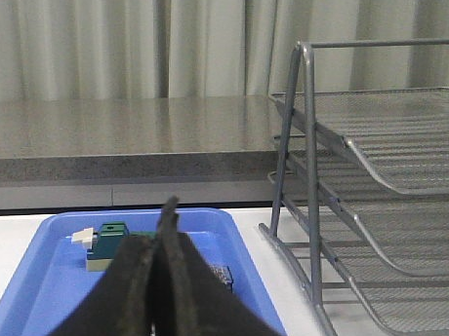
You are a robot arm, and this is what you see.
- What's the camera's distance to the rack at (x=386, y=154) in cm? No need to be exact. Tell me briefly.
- It's 48 cm away.
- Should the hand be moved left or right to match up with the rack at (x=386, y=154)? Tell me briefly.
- For the rack at (x=386, y=154), it's right.
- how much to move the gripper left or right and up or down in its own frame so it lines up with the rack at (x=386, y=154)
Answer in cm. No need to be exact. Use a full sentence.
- Move the gripper 24 cm to the right and 9 cm down.
